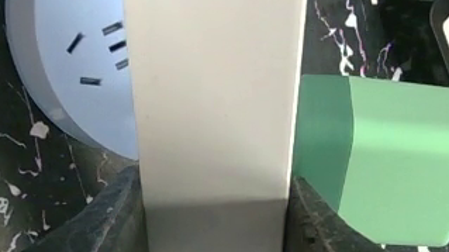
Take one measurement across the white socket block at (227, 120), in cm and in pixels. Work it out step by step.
Real span ≈ 2.9 cm
Endpoints: (137, 115), (293, 124)
Span in the image = √((293 - 137)² + (124 - 115)²) = 156 px
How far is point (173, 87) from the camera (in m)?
0.109
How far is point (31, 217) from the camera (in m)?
0.225
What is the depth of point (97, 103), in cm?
20.5
